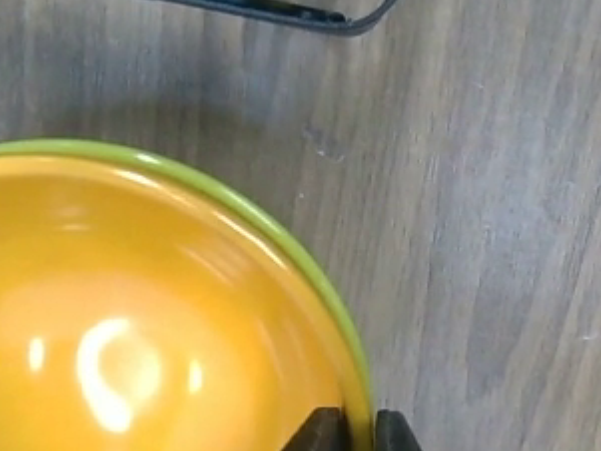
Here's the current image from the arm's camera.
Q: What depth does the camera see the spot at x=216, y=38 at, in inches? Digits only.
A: 8
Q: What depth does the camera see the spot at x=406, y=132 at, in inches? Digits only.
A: 8
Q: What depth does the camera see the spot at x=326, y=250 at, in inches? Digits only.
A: 8
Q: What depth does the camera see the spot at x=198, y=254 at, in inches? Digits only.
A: 6
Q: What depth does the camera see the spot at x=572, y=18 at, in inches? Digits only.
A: 7
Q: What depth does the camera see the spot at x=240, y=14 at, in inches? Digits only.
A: 7
